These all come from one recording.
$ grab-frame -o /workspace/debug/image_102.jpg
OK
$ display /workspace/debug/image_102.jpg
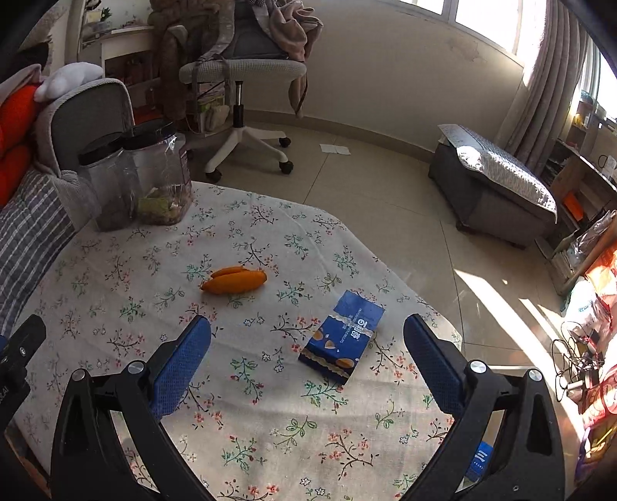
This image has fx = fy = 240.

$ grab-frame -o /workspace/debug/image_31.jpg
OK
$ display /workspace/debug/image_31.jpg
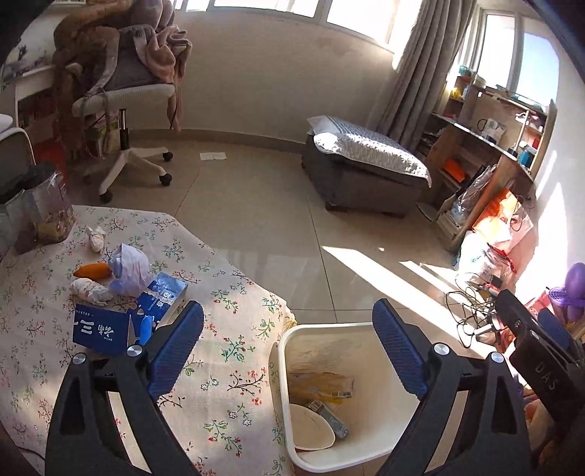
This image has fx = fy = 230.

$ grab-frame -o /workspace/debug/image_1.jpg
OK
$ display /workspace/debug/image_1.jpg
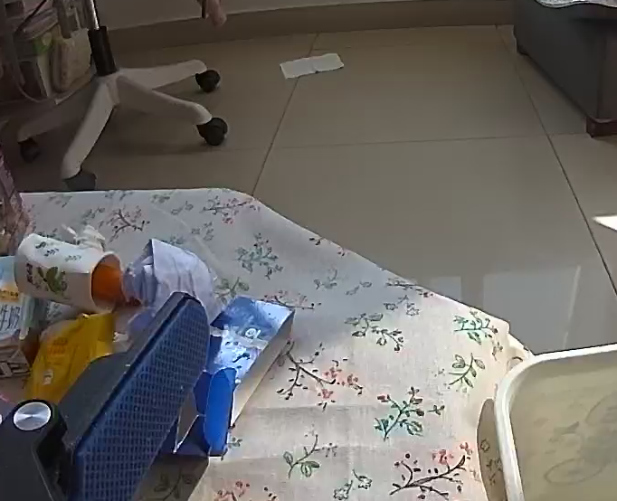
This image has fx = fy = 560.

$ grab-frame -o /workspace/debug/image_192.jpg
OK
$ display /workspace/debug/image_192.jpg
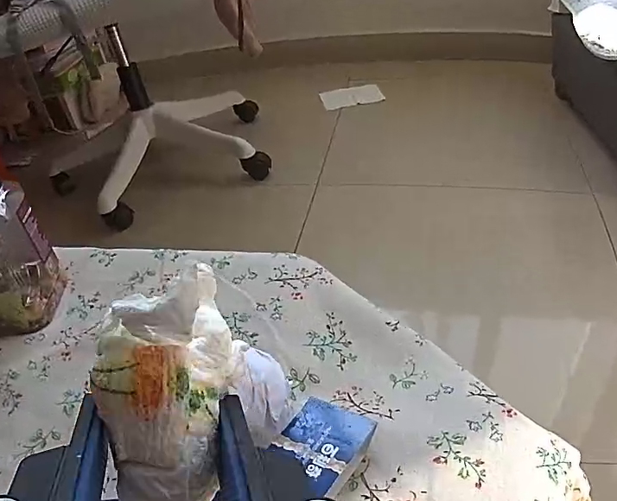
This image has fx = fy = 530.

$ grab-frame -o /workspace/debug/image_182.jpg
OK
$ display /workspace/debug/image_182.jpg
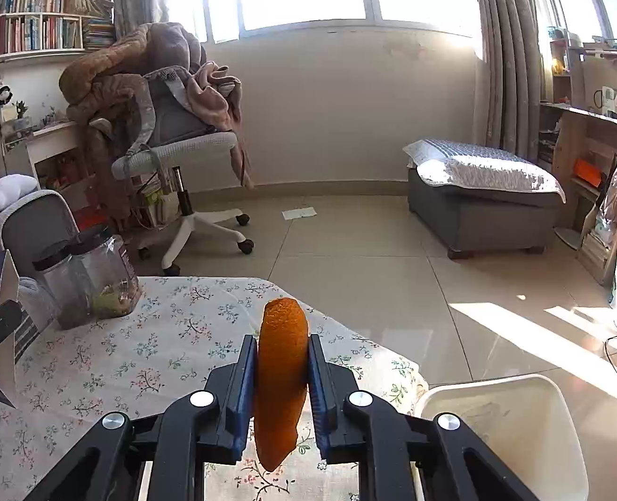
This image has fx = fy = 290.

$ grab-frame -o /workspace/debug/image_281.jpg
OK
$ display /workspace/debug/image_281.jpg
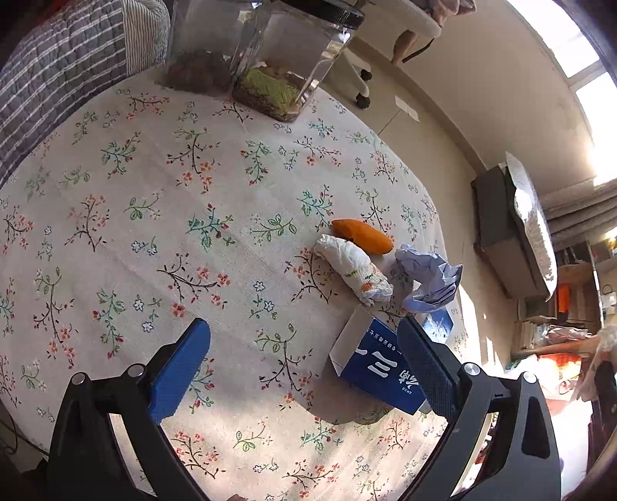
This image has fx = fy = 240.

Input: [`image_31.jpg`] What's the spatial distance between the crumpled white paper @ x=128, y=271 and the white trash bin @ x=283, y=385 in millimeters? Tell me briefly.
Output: ~255 mm
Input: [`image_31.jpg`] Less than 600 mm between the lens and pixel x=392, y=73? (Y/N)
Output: N.
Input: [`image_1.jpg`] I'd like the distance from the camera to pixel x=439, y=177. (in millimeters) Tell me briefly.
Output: Maybe 1013 mm.
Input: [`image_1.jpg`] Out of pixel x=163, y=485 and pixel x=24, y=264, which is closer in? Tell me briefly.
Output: Pixel x=163, y=485 is in front.
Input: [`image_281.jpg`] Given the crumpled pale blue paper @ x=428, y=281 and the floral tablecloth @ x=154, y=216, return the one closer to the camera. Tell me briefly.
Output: That would be the floral tablecloth.
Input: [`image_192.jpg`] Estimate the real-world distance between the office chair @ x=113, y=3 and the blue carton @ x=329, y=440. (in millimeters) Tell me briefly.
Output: roughly 819 mm
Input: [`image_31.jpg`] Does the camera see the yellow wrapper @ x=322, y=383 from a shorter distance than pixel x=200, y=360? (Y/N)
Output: N.
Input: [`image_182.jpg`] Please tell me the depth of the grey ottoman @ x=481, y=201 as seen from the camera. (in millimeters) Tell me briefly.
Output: Around 914 mm.
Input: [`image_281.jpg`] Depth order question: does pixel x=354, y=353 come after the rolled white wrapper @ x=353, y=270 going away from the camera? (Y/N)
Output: N.
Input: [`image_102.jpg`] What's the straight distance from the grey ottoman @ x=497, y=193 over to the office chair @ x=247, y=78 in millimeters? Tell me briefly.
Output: Approximately 1073 mm.
